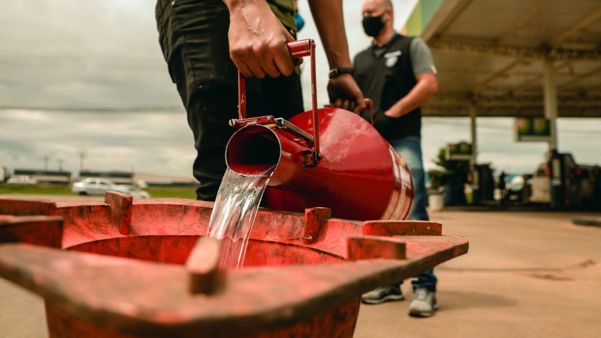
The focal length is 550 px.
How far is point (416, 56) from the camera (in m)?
2.83
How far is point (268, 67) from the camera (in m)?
1.32
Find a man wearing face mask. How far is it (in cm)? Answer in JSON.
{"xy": [398, 120], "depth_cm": 270.1}
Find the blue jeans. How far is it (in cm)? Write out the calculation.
Position in the image: (418, 195)
Edges: (409, 135), (431, 291)
Apparent size = √((431 − 409)² + (291 − 135)²) = 158 px
Real size ≈ 76.2 cm
Distance from the camera = focal length × real size / apparent size = 550 × 76.2 / 158 = 265.3 cm
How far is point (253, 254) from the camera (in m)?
1.32
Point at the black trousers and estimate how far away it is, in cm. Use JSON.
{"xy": [212, 74], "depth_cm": 151.4}
